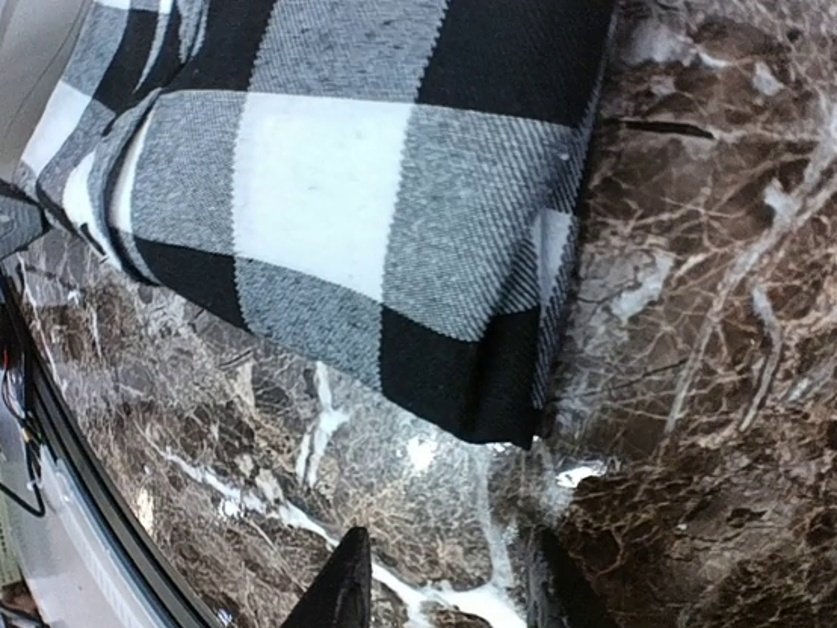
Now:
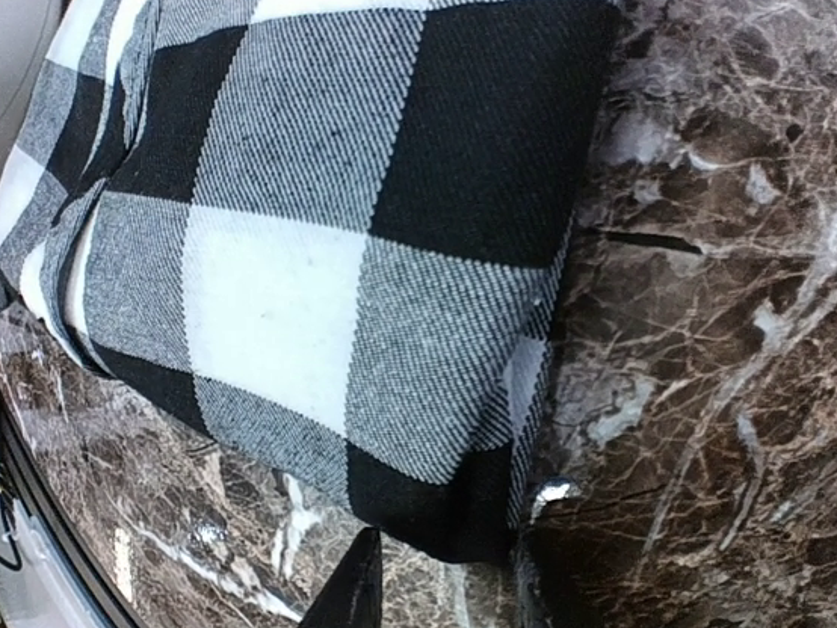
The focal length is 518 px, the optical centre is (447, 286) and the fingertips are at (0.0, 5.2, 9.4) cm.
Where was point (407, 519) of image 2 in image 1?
[436, 386]
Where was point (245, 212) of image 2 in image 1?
[301, 95]
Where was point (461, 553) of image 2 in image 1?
[487, 428]
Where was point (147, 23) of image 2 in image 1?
out of view
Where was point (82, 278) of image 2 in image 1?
[131, 176]
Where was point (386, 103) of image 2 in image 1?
out of view
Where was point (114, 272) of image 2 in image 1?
[166, 162]
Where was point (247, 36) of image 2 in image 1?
out of view
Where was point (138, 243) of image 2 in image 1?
[193, 132]
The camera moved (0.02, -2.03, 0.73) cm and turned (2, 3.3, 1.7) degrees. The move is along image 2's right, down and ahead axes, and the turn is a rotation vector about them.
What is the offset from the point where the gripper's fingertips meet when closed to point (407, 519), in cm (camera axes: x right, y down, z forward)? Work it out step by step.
Match in image 1: (436, 386)
Lens distortion: too large to triangulate
Depth ≈ 8.5 cm
Right of the camera ≈ -0.7 cm
Down from the camera ≈ 4.1 cm
From the fingertips = (right, down, depth) − fingertips = (-0.7, 4.1, 8.5) − (0.0, 5.2, 9.4) = (-0.7, -1.1, -0.9) cm
Between the fingers? maybe
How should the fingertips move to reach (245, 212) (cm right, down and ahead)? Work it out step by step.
Match in image 1: (301, 95)
Lens distortion: too large to triangulate
Depth ≈ 8.7 cm
Right of the camera ≈ -3.6 cm
Down from the camera ≈ -1.3 cm
From the fingertips = (right, down, depth) − fingertips = (-3.6, -1.3, 8.7) − (0.0, 5.2, 9.4) = (-3.6, -6.5, -0.7) cm
Between the fingers? no
